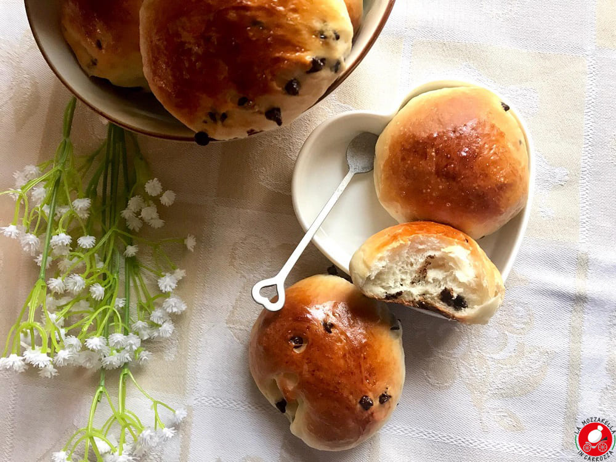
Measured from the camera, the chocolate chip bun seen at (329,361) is 42.6 cm away.
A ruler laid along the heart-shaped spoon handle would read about 9.0 cm.
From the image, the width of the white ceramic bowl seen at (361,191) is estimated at 14.1 cm.
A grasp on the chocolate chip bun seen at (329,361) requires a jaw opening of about 9.5 cm.
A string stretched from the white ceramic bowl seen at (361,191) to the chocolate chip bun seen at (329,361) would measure 10.6 cm.
